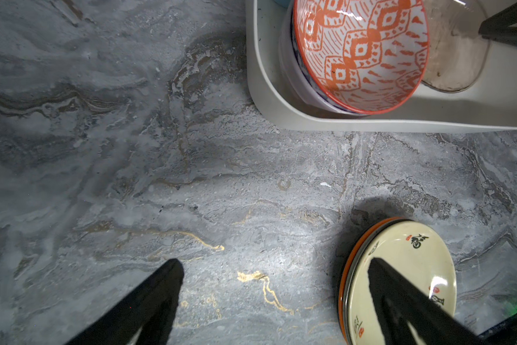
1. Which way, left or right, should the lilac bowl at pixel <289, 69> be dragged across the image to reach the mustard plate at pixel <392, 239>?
Right.
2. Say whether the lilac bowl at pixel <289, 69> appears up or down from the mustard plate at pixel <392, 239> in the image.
Up.
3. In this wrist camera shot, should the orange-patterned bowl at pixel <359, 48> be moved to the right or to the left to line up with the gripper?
Left.
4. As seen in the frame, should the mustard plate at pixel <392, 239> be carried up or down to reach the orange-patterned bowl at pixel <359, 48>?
Up.
